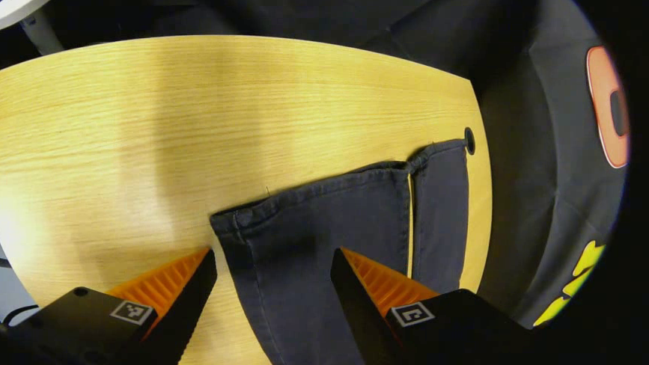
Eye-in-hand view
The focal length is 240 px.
<question>How much distance separates the camera from point (358, 171)? No need to be exact.</question>
<answer>About 211 millimeters</answer>
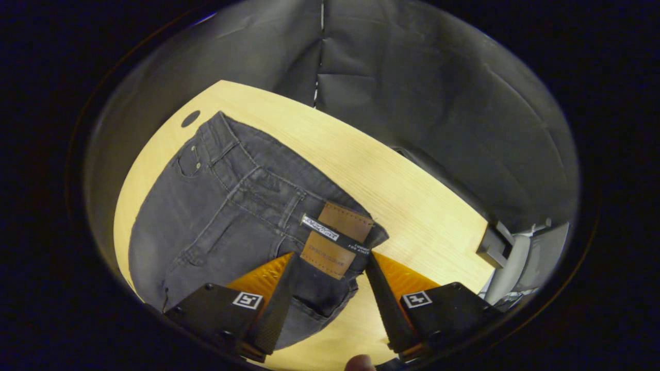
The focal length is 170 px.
<question>How much distance separates the camera from the dark jeans seen at (227, 206)? No need to be exact.</question>
<answer>About 143 millimeters</answer>
